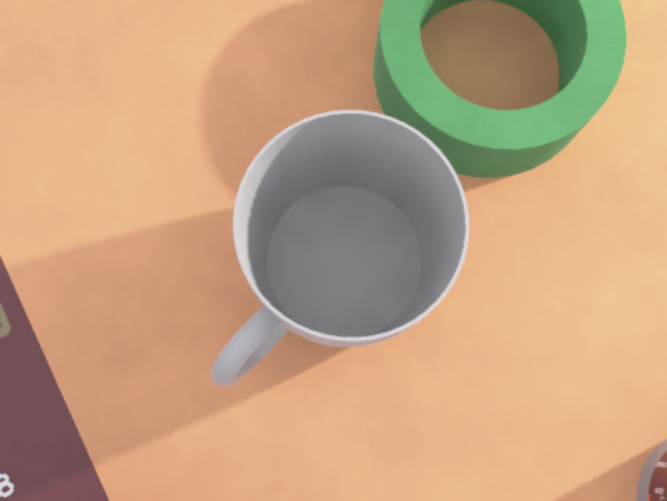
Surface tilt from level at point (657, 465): 90°
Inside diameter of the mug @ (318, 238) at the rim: 88 millimeters
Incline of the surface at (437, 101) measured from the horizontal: 0°
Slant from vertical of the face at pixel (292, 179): 8°
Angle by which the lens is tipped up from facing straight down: 11°
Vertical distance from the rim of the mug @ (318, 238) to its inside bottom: 84 millimeters
